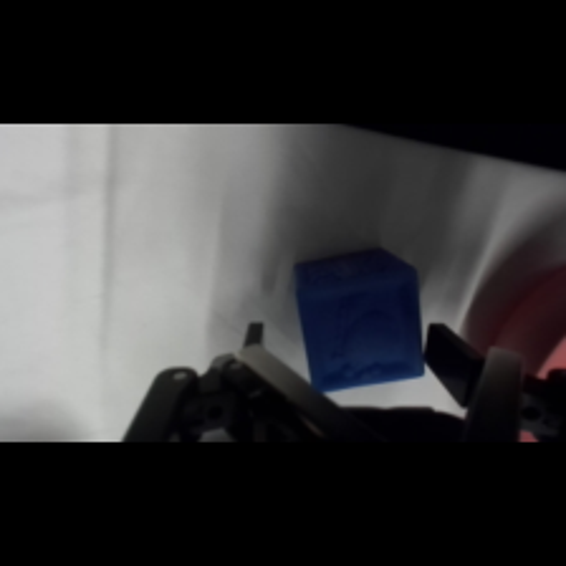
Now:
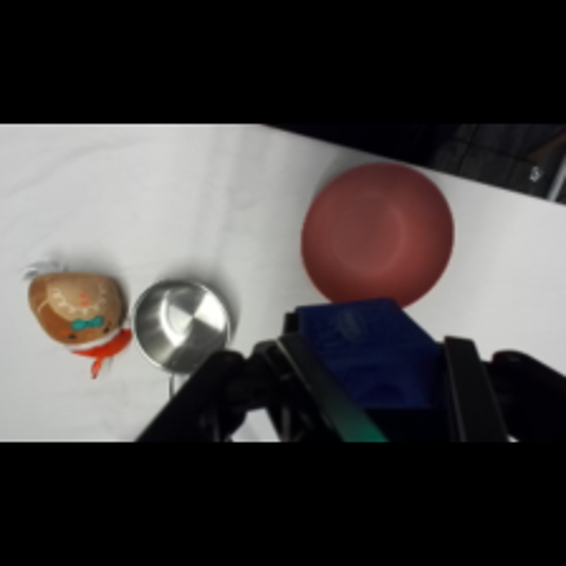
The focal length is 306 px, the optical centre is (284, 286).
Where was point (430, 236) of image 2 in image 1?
out of view
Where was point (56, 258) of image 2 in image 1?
out of view
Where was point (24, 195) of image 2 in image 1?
out of view
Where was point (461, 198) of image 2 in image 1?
out of view
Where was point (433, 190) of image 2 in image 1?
out of view
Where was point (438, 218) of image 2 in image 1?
out of view
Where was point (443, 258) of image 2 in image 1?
out of view
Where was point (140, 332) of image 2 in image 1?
out of view
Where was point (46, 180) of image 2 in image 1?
out of view
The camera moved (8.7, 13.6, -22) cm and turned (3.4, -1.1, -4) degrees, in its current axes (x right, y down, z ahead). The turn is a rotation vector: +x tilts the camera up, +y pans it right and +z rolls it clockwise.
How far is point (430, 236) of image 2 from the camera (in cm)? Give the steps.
Same point in image 1: out of view, so can't triangulate
Depth ≈ 37.7 cm
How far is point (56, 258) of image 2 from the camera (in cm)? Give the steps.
Same point in image 1: out of view, so can't triangulate
Depth ≈ 43.9 cm
